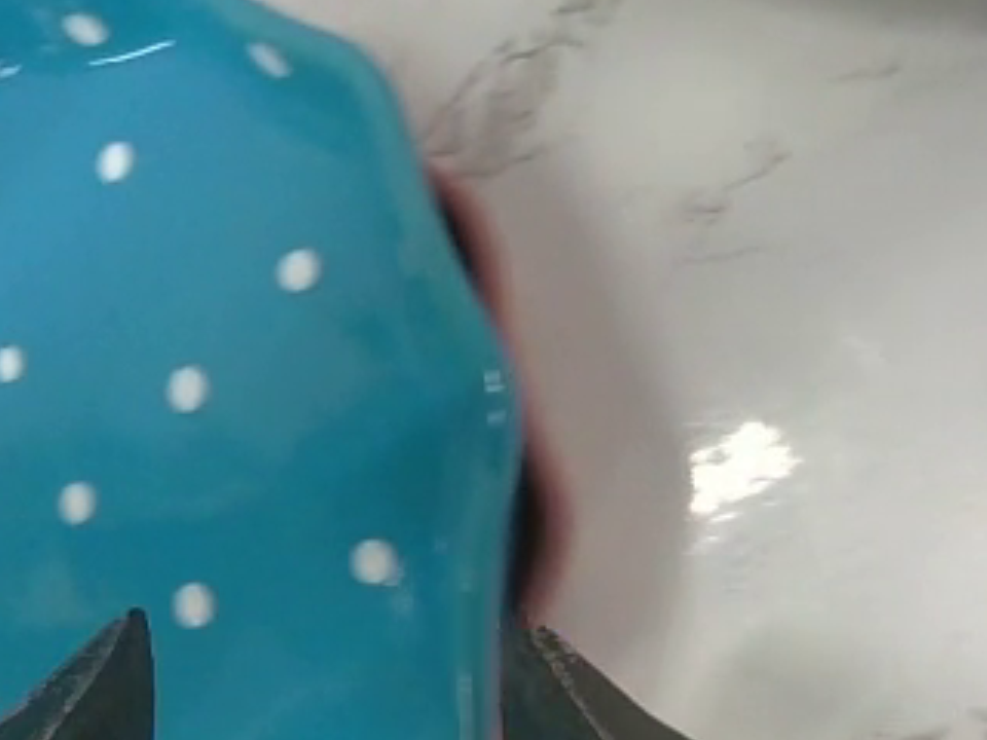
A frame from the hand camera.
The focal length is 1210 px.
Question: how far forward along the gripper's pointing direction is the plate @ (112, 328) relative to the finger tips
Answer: 8.2 cm along the approach axis.

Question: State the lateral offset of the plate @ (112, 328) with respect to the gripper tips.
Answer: Just about 3.9 cm to the left.

